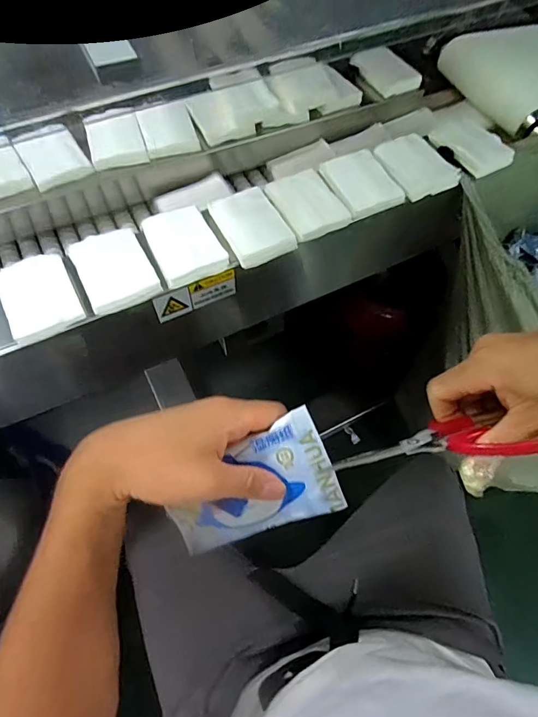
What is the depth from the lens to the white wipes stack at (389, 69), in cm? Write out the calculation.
Edge pixels: (350, 59), (419, 87)
Real size across the line of sight ≈ 11.9 cm
Size in the image = √((419 - 350)² + (87 - 59)²) = 74 px
Focal length ≈ 430 px
Distance from the camera = focal length × real size / size in the image = 430 × 11.9 / 74 = 69.1 cm
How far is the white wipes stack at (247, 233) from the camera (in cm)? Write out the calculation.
Edge pixels: (235, 193), (274, 259)
Real size across the line of sight ≈ 9.4 cm
Size in the image = √((274 - 235)² + (259 - 193)²) = 77 px
Distance from the camera = focal length × real size / size in the image = 430 × 9.4 / 77 = 52.5 cm
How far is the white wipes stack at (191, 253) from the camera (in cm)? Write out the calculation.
Edge pixels: (170, 211), (201, 279)
Real size across the line of sight ≈ 8.9 cm
Size in the image = √((201 - 170)² + (279 - 211)²) = 75 px
Distance from the camera = focal length × real size / size in the image = 430 × 8.9 / 75 = 51.0 cm
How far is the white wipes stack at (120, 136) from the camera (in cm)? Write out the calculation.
Edge pixels: (112, 110), (124, 167)
Real size across the line of sight ≈ 8.0 cm
Size in the image = √((124 - 112)² + (167 - 110)²) = 58 px
Distance from the camera = focal length × real size / size in the image = 430 × 8.0 / 58 = 59.3 cm
